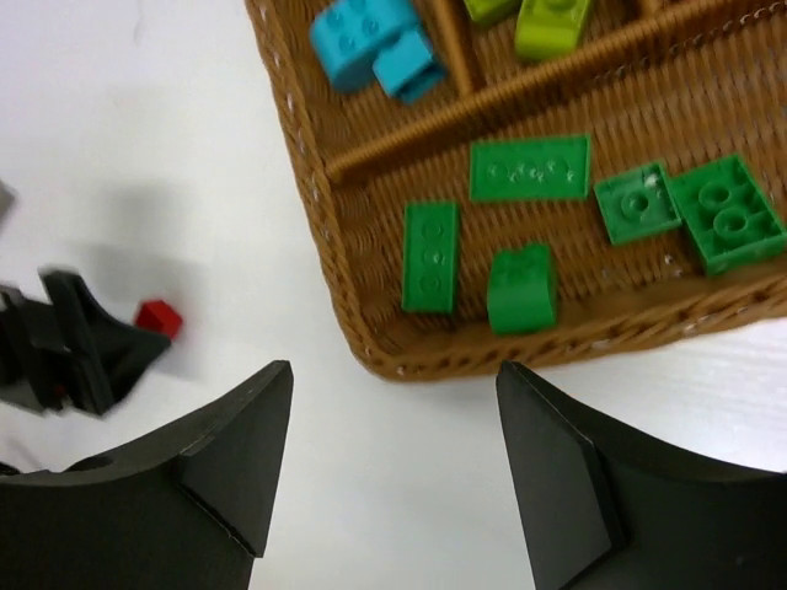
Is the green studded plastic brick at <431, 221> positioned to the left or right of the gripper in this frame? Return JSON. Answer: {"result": "right"}
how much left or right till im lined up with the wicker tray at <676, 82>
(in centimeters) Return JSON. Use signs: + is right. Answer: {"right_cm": 14.2}
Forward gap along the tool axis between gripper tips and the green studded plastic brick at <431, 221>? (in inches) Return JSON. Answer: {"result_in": 5.5}
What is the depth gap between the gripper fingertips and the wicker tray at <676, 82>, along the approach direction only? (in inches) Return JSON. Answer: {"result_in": 6.2}
